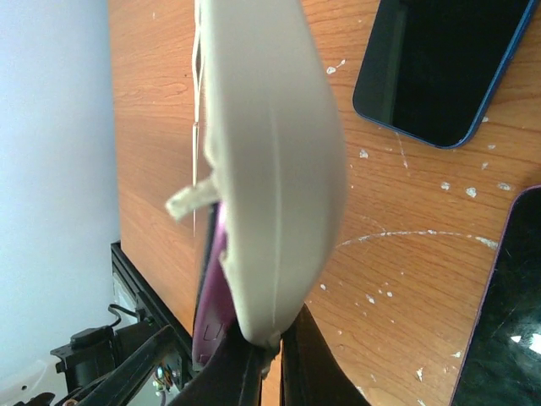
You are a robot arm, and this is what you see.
Distance (the surface at (363,152), the surface at (141,77)) - 40 centimetres.
the surface at (518,288) depth (from camera) - 14 centimetres.
lens-to-surface at (460,84) distance - 15 centimetres.
farther object (the surface at (105,71) | the surface at (348,83)) - The surface at (105,71).
the surface at (141,77) depth from viewpoint - 48 centimetres.
camera-to-surface at (464,260) distance - 16 centimetres.
